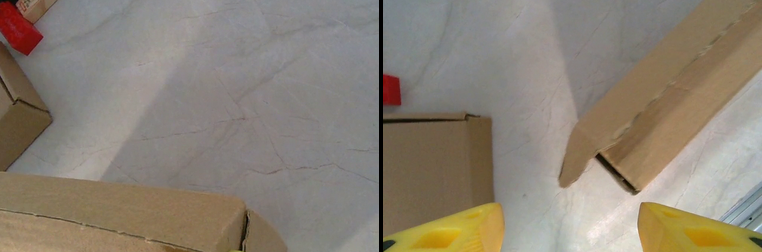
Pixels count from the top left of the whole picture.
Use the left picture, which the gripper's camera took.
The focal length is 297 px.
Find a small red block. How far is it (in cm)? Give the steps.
Pixel: (16, 28)
Edges: (5, 37), (24, 18)
Span in the image = √((24 − 5)² + (37 − 18)²) = 27 px
Real span ≈ 3.3 cm
Depth = focal length × real span ÷ span in the image = 297 × 3.3 ÷ 27 = 36.3 cm
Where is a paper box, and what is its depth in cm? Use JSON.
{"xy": [94, 224], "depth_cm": 9.3}
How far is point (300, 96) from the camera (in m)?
0.247
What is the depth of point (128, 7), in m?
0.323
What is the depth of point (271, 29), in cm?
26.6
